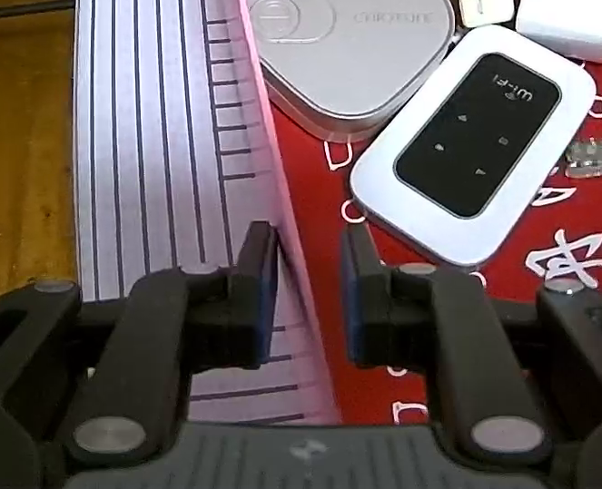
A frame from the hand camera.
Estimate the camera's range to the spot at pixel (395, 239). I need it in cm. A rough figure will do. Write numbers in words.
Twenty-four centimetres

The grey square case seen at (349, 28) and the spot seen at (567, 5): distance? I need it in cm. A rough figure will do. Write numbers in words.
Nine centimetres

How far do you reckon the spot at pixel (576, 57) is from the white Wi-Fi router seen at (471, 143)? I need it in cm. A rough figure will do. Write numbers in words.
Seven centimetres

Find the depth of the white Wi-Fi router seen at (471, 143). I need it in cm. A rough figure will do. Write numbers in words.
Twenty-four centimetres

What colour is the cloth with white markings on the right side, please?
The cloth is red.

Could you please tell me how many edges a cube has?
A cube has twelve edges.

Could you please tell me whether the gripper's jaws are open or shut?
They are open.

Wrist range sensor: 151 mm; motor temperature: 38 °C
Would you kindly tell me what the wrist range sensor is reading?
The wrist range sensor is reading 151 mm.

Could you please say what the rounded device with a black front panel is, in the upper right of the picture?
It is a portable Wi-Fi router.

